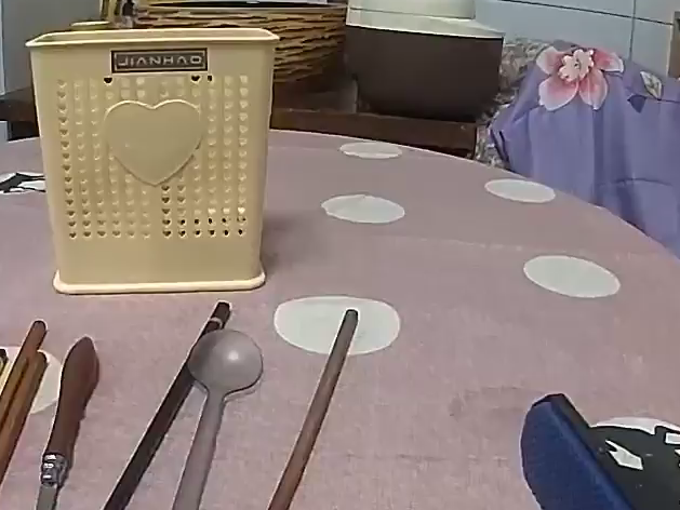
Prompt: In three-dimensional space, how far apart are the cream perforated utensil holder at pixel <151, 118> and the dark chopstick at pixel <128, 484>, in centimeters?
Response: 20.0 centimeters

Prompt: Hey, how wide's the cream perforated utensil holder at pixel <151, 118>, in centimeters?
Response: 12.8 centimeters

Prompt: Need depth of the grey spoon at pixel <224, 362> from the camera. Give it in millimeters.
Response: 310 millimeters

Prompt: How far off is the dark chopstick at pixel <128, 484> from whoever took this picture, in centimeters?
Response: 24.2 centimeters

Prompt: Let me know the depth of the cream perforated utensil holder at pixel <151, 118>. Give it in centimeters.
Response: 36.3 centimeters

